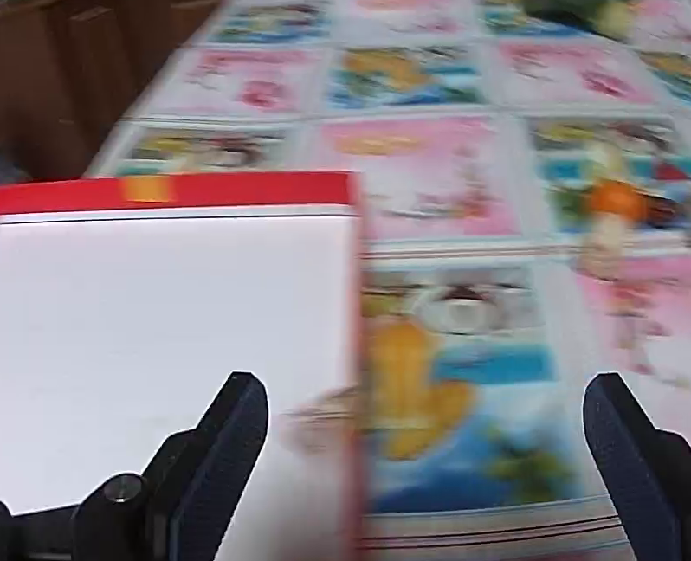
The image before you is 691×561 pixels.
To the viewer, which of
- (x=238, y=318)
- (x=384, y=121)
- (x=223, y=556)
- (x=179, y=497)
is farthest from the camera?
(x=384, y=121)

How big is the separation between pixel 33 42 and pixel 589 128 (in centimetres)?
146.4

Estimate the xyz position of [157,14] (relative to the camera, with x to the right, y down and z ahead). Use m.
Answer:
(-0.556, -0.726, 1.305)

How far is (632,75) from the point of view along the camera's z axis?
0.400 m

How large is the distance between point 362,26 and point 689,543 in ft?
1.807

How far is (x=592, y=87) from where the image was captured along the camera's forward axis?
38.6 centimetres

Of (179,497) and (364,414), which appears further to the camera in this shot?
(364,414)

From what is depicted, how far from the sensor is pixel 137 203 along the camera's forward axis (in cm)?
29.9

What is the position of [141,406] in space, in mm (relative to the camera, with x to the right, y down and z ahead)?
(-90, 55, 217)

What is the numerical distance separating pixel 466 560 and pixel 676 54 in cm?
51.7

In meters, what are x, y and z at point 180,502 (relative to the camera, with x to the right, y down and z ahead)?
(-0.027, 0.035, 0.076)

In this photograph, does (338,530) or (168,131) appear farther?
(168,131)

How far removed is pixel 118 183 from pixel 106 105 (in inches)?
53.22

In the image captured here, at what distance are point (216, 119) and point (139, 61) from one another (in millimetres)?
1240

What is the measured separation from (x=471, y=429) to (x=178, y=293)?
0.155 meters

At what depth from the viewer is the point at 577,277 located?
251 millimetres

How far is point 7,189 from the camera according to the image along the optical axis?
29.9 cm

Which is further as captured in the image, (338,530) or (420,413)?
(420,413)

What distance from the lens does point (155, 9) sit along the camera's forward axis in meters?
1.294

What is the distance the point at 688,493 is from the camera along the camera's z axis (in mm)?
65

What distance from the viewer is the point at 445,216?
0.295 metres

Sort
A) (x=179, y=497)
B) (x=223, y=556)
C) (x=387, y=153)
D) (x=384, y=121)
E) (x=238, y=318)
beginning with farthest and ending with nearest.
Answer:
(x=384, y=121), (x=387, y=153), (x=238, y=318), (x=223, y=556), (x=179, y=497)

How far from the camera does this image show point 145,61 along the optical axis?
1.414 metres
